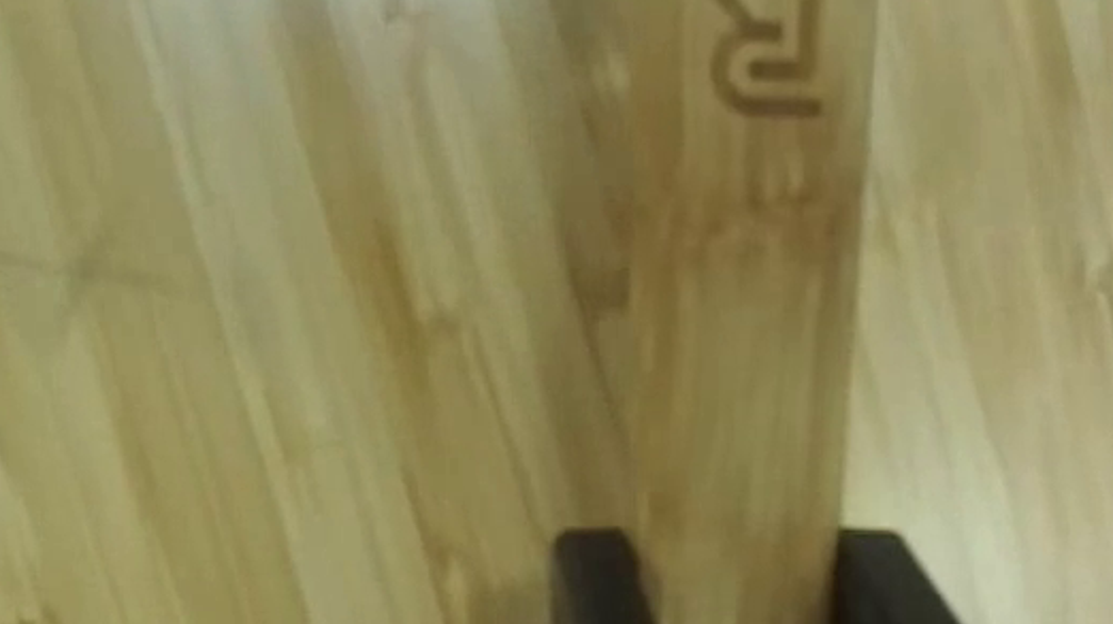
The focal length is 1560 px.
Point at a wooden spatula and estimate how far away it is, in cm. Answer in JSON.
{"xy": [760, 143], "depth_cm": 14.2}
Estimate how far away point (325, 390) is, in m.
0.20
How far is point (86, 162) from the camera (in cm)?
19.1
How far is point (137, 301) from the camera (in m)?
0.19
